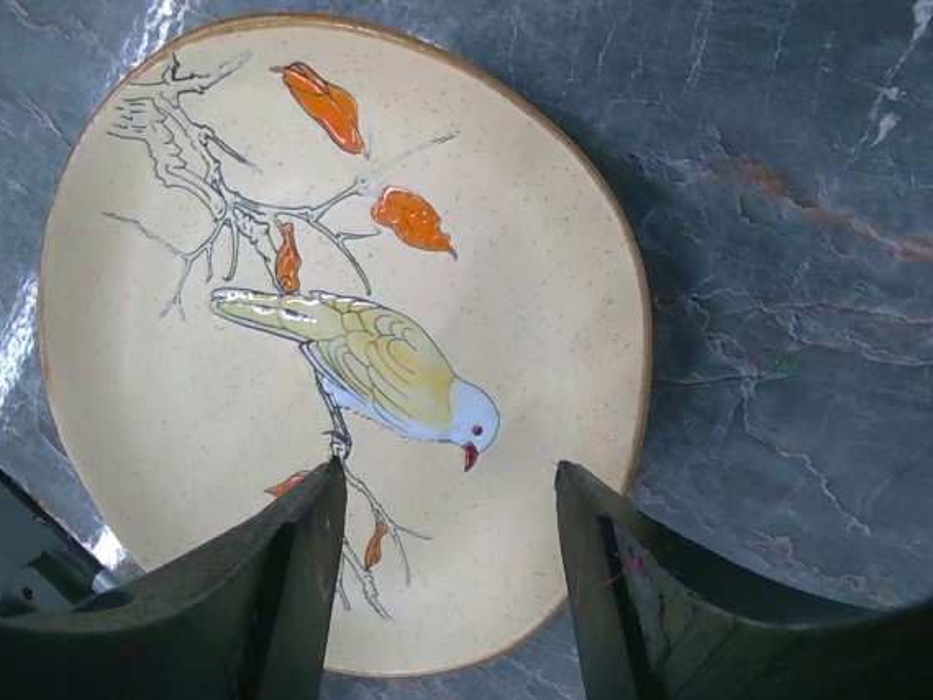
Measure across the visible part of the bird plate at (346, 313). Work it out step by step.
Real span ≈ 19.2 cm
Edges: (59, 183), (622, 487)
Apparent span = sqrt((622 - 59)^2 + (487 - 183)^2) = 640 px
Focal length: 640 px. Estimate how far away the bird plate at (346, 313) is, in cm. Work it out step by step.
Distance = focal length * real span / apparent span = 640 * 19.2 / 640 = 19.2 cm
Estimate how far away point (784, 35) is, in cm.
16.0
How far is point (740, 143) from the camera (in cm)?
16.8
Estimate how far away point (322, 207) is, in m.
0.193
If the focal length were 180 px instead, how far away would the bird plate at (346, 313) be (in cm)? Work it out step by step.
Distance = focal length * real span / apparent span = 180 * 19.2 / 640 = 5.4 cm
